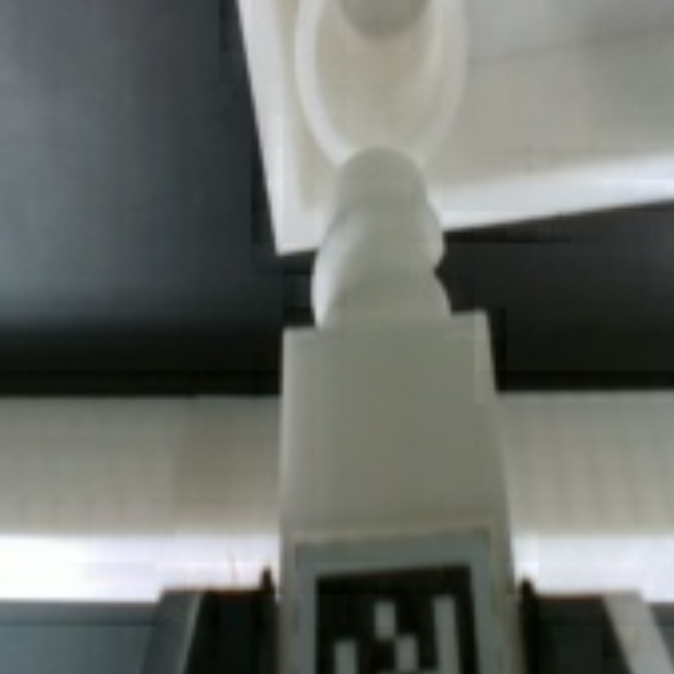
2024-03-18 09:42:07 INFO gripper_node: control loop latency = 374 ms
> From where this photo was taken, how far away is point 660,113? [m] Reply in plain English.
About 0.131 m.
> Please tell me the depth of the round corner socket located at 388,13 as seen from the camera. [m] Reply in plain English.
The round corner socket located at 388,13 sits about 0.144 m away.
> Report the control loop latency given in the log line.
The control loop latency is 374 ms.
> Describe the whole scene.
A blurry close-up looks along a pale part with a blocky body and a rounded, ridged end, with dark gripper-like pieces on either side at the bottom. Beyond it, the corner of a white panel lies on a dark surface. A pale band runs across the background behind the part.
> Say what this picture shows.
A white, leg-like part with a black-and-white square marker points toward a white panel on a dark surface.
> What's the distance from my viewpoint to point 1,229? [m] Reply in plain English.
About 0.184 m.
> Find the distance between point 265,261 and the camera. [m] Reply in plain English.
Looks like 0.185 m.
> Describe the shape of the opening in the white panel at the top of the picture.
Round, with a raised rim
